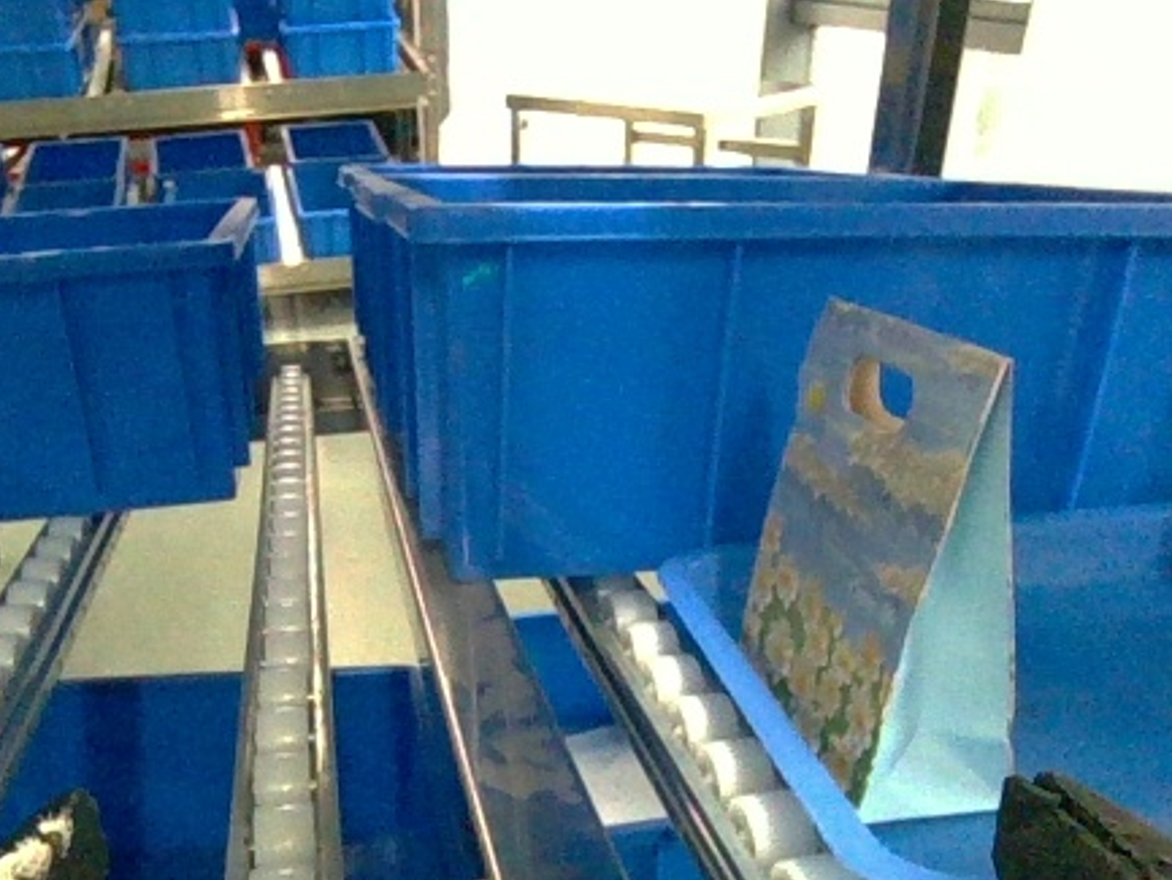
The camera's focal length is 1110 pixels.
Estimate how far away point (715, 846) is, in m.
0.385
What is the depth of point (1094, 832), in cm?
8.9
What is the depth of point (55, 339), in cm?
66.0
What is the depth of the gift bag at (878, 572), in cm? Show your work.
True size ≈ 16.9 cm
Opposite edges: (878, 315), (878, 819)
Size in pixels = 819 − 315 = 504 px
Distance = focal length × true size ÷ size in pixels = 1110 × 16.9 ÷ 504 = 37.2 cm
